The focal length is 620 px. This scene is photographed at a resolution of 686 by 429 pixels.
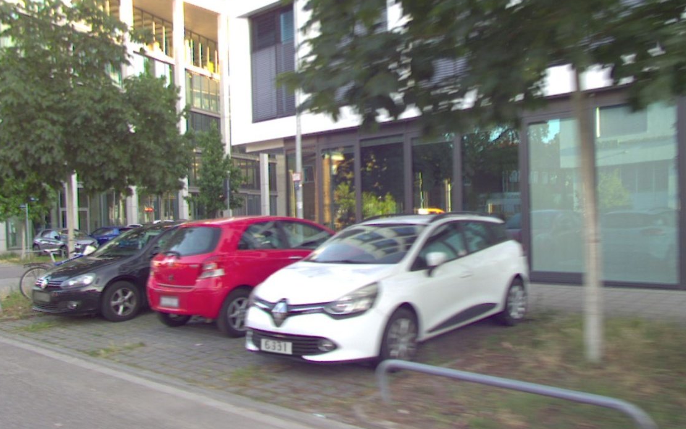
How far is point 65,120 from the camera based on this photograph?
11.1m

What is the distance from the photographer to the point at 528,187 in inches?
460

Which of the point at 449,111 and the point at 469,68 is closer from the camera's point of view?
the point at 469,68

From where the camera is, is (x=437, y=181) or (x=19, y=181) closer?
(x=19, y=181)

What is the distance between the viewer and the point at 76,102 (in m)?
11.8

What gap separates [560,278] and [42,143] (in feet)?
30.6

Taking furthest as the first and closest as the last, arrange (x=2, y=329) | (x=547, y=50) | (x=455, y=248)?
(x=2, y=329) → (x=455, y=248) → (x=547, y=50)

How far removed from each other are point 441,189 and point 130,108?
38.6 feet

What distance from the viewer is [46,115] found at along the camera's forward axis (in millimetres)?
11025

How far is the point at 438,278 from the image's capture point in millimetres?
6358

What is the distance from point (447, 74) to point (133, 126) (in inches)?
306

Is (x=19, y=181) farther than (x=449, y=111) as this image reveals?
Yes

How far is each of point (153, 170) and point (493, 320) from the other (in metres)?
7.20

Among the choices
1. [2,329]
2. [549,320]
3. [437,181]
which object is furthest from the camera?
[437,181]

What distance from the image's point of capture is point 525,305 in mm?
7933

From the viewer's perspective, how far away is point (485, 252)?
7.34 meters

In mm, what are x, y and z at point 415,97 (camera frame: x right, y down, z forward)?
(608, -957, 5186)

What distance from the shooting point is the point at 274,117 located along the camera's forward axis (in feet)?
53.1

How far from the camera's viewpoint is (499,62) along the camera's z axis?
14.5ft

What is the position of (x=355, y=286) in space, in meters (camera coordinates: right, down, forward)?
(0.11, 0.65, 5.68)

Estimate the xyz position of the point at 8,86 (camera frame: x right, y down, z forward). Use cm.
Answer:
(-565, -211, 1038)

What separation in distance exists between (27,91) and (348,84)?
8.00 metres

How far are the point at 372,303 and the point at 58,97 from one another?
844 cm
